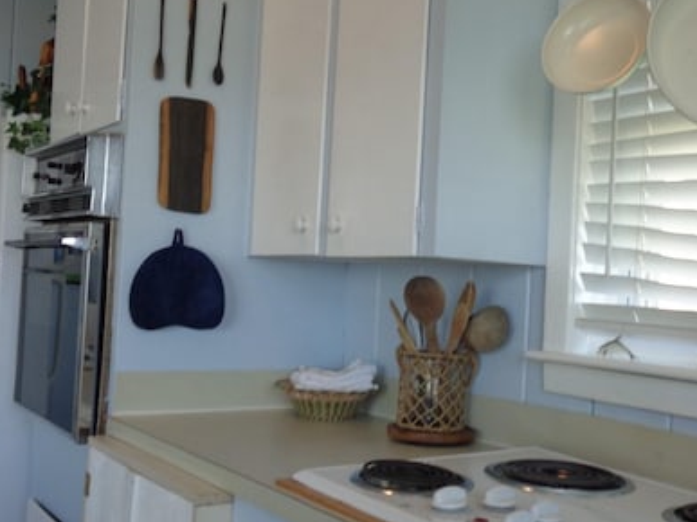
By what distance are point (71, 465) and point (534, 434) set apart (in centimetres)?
134

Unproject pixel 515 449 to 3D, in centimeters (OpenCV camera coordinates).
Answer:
(36, 40, 181)

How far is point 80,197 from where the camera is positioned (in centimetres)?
236

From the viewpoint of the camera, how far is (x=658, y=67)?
4.53 ft

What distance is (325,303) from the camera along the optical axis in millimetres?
2487

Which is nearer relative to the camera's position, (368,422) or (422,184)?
(422,184)

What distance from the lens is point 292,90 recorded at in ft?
7.08

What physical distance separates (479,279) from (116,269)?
0.90 metres

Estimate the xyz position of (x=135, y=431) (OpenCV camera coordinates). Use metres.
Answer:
(-0.50, 0.40, 2.06)

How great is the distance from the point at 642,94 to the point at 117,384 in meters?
1.42

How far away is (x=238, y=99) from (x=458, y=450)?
3.68 ft

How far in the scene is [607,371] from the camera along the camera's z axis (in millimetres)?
1635

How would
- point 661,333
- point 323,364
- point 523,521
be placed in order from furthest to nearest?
point 323,364
point 661,333
point 523,521

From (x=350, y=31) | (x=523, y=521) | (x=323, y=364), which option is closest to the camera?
(x=523, y=521)

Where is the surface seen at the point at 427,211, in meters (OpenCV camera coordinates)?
(0.16, -0.10, 1.69)

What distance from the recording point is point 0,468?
2.72m

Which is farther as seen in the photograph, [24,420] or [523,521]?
[24,420]

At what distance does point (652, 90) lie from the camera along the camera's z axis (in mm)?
1655

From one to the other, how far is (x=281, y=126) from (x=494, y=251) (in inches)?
28.3

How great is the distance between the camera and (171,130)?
7.36 ft

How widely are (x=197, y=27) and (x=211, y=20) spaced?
45 mm

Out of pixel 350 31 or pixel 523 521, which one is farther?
pixel 350 31

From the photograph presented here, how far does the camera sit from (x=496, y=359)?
1.94 metres
